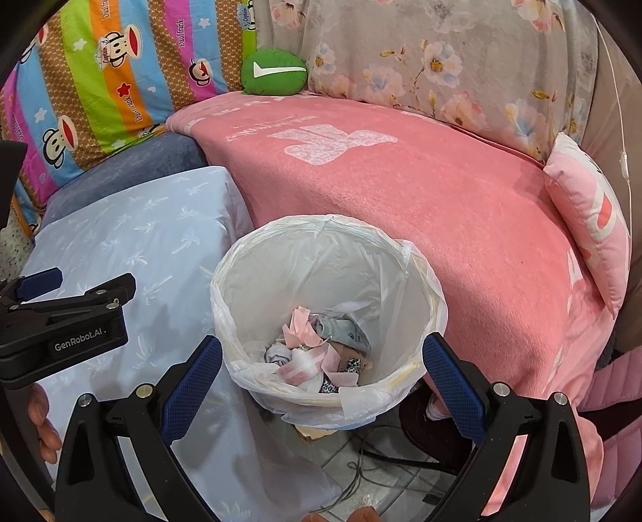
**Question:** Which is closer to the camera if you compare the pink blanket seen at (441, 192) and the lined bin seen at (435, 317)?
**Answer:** The lined bin is closest.

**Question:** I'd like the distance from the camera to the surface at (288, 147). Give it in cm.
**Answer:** Maybe 45.2 cm.

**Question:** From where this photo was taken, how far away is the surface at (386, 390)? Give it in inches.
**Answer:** Its depth is about 7.3 in.

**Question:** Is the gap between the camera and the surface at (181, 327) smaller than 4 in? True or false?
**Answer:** false

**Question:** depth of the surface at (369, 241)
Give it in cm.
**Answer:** 33.5 cm, roughly.

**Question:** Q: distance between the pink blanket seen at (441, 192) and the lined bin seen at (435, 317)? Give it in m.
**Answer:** Just about 0.235 m.

